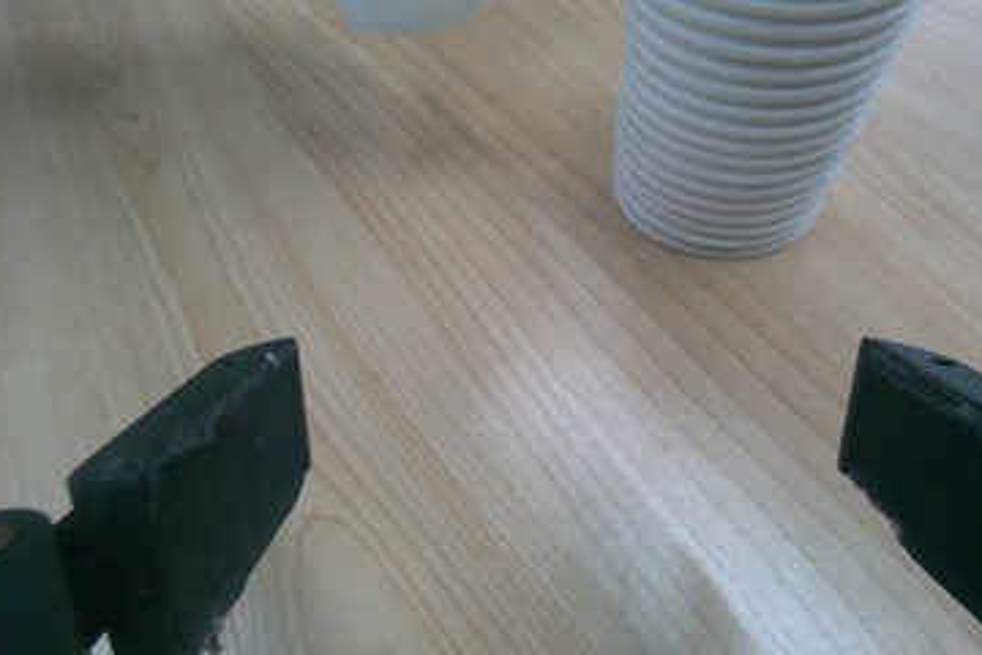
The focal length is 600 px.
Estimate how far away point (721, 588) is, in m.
0.137
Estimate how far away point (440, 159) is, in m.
0.229
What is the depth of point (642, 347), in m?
0.175
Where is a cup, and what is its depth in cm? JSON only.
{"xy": [751, 75], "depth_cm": 14.0}
